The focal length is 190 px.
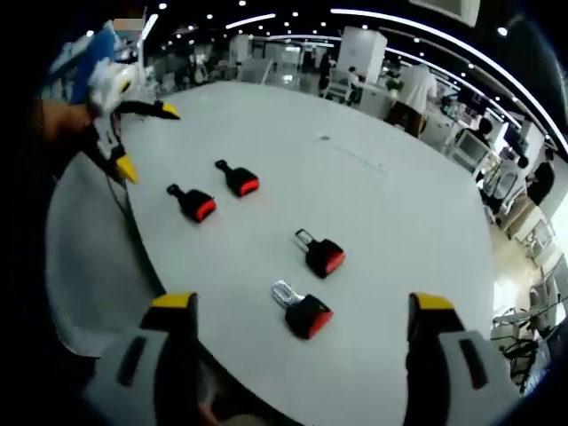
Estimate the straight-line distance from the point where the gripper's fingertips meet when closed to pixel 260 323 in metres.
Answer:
0.140

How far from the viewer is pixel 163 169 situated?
41.0 centimetres

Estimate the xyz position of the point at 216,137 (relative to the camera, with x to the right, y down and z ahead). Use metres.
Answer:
(-0.246, -0.259, 0.545)

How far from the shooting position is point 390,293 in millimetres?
277

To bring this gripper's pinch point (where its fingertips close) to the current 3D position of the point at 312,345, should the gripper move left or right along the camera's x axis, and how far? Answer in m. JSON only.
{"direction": "right", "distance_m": 0.025}

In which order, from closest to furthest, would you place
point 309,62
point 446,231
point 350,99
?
1. point 446,231
2. point 350,99
3. point 309,62

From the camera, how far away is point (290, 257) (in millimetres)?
303

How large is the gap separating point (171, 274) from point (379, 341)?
343 mm

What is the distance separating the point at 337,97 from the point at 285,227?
341.5 centimetres

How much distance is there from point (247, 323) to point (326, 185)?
34.3cm

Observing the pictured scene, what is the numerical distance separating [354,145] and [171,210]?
619mm

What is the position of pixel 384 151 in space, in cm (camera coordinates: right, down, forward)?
(37.8, -26.2, 66.6)

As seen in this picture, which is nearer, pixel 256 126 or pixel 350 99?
pixel 256 126

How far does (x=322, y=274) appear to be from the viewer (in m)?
0.279

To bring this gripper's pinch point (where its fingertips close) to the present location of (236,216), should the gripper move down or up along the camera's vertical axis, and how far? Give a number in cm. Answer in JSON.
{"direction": "up", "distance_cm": 6.0}

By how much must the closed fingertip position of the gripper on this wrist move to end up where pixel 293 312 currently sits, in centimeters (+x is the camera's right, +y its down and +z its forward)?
(-0.2, 6.9, 10.4)

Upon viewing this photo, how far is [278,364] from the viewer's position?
0.621ft

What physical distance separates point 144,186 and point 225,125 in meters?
0.388

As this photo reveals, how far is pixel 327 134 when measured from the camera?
667 millimetres

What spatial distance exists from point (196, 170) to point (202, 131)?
0.250m

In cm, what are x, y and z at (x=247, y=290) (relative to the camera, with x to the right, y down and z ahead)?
(-6.5, 11.0, 25.5)

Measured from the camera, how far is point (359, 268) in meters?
0.304

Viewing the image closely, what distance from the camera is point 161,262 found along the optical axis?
254 mm

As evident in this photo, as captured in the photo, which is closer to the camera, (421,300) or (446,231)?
(421,300)

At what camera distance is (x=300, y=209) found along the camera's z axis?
0.379 metres

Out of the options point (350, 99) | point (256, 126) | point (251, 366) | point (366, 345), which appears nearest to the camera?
point (251, 366)

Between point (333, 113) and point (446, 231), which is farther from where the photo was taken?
point (333, 113)
